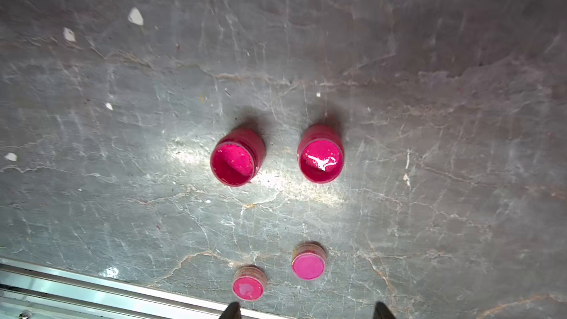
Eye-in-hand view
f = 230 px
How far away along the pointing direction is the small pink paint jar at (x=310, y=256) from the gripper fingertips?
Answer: The small pink paint jar at (x=310, y=256) is 4in ahead.
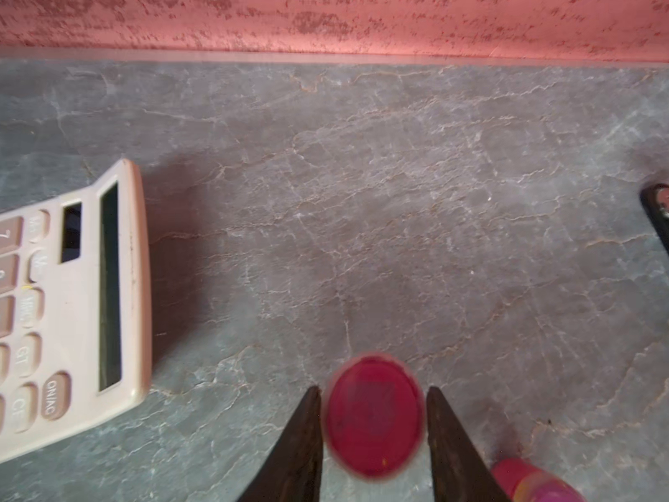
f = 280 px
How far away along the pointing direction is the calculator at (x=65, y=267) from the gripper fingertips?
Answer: The calculator at (x=65, y=267) is 2in ahead.
